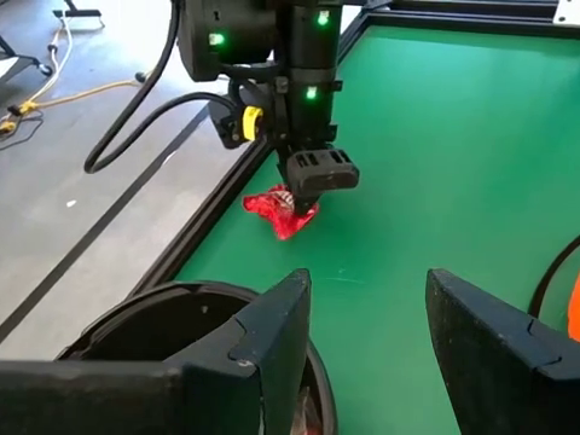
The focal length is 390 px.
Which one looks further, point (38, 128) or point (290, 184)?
point (38, 128)

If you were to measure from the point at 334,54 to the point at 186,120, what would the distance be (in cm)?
199.2

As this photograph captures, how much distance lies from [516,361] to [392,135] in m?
0.445

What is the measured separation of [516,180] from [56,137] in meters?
2.595

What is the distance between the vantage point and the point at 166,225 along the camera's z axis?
67.24 inches

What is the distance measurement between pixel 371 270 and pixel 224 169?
1.545 meters

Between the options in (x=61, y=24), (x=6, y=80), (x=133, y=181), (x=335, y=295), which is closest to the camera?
(x=335, y=295)

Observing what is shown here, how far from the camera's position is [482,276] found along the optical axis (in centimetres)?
33.8

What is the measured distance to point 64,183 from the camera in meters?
2.089

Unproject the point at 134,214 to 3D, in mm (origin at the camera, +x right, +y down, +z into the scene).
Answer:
(-692, -13, 1804)

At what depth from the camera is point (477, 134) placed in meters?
0.443

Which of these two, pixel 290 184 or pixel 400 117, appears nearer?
pixel 290 184

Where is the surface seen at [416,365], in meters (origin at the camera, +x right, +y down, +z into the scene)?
(0.102, 0.120, 0.308)

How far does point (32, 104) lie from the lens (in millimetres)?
2687

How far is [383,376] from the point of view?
1.018 ft

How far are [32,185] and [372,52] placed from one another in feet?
7.019

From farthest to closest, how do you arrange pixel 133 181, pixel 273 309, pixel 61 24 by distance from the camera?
pixel 61 24
pixel 133 181
pixel 273 309

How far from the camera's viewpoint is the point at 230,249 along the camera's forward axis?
0.431m

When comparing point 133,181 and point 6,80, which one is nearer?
point 133,181

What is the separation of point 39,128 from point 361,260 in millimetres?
2710

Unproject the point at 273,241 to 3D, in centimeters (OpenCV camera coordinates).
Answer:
(-1.7, 2.5, 42.3)

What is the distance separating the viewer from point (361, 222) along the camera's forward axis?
408mm

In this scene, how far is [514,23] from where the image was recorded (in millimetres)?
537
